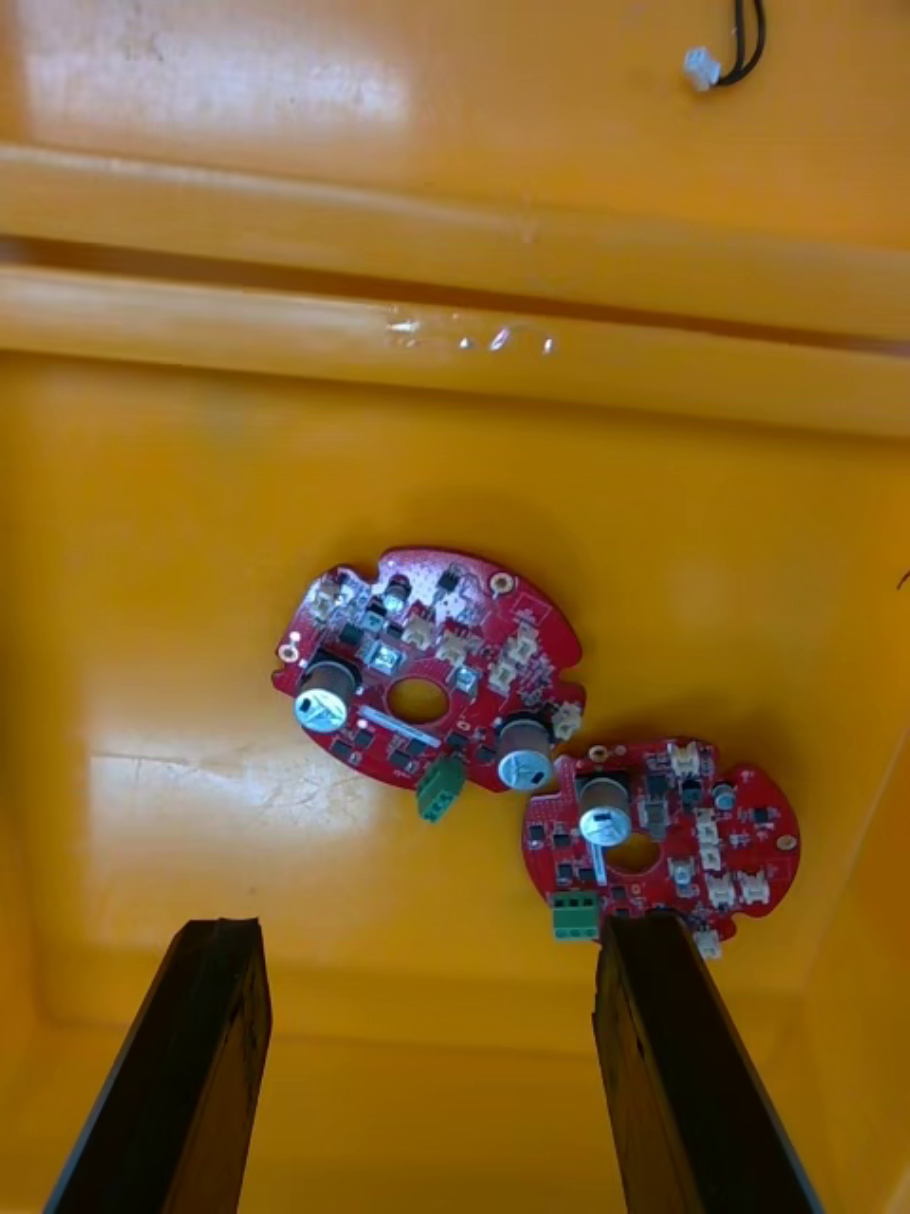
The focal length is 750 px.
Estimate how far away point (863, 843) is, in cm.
26.2
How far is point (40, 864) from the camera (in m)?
0.265
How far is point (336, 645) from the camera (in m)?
0.226
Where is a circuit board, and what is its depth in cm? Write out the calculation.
Pixel: (706, 845)
Edges: (523, 825), (799, 861)
Size in pixels = sqrt((799 - 523)^2 + (861 - 825)^2) = 278 px
True size: about 9.4 cm
Distance = focal length * true size / size in pixels = 750 * 9.4 / 278 = 25.4 cm
